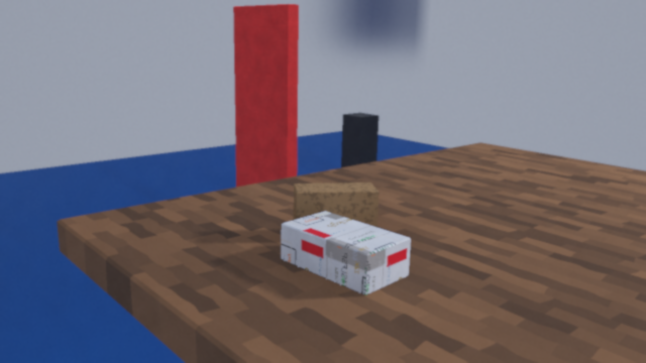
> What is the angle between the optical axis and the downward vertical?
76°
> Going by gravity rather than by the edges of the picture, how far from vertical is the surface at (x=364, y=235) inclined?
90°
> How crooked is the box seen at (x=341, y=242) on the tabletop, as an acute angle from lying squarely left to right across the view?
45°
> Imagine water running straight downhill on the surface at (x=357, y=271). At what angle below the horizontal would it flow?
90°
